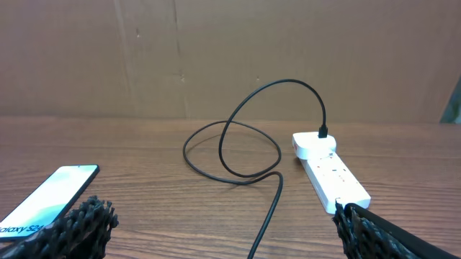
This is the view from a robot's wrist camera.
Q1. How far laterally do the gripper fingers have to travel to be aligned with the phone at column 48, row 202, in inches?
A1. Approximately 10.7 in to the left.

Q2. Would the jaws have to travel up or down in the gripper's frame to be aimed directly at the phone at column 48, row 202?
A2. Move the gripper down.

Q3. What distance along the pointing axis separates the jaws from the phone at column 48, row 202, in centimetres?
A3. 19.6 cm more.

